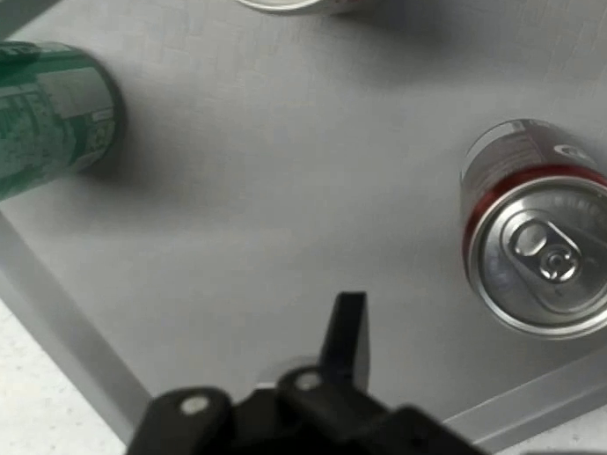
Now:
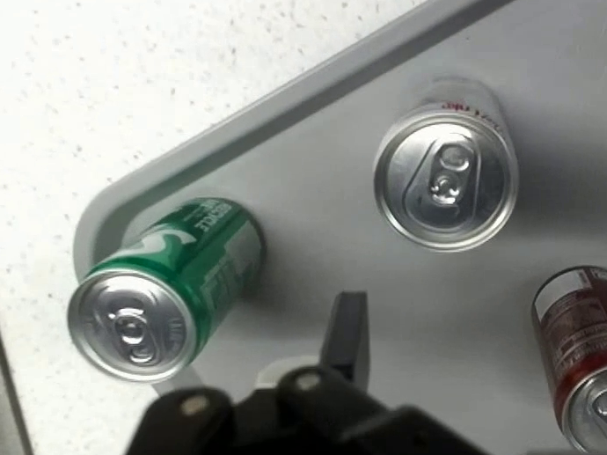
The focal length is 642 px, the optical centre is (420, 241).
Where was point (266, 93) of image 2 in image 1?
out of view
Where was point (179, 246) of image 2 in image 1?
out of view
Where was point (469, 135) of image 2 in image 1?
out of view
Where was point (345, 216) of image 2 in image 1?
[219, 63]
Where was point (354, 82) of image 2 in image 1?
out of view
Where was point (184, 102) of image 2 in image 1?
out of view
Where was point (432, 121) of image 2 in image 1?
out of view
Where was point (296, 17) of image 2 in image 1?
out of view
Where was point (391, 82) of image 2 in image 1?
out of view
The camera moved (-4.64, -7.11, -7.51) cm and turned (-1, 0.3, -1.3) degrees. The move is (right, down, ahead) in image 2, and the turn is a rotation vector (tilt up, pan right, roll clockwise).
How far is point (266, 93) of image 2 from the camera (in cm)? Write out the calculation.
Same point in image 1: out of view, so can't triangulate
Depth by eye ≈ 33.7 cm
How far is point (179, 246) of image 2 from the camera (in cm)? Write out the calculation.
Same point in image 1: out of view, so can't triangulate
Depth by eye ≈ 28.5 cm
